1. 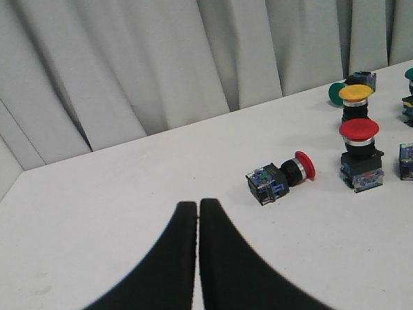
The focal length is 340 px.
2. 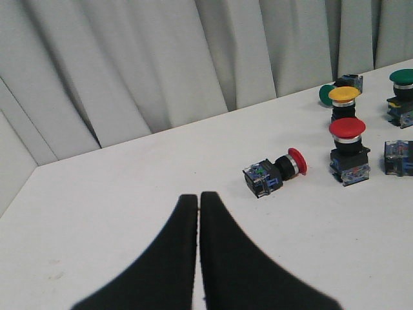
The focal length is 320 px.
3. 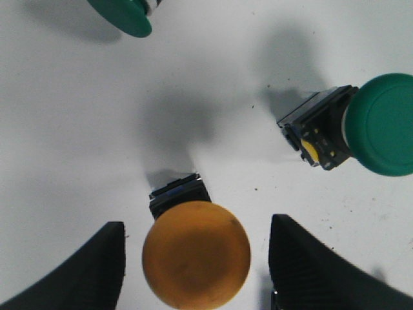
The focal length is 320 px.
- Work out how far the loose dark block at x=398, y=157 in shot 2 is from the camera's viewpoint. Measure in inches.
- 14.5 in.
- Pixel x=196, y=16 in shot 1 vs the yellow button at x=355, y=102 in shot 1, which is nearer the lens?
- The yellow button at x=355, y=102 in shot 1 is closer.
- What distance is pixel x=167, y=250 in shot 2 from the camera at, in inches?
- Maybe 3.1 in.
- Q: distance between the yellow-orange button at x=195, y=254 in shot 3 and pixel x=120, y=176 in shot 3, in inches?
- Close to 3.6 in.
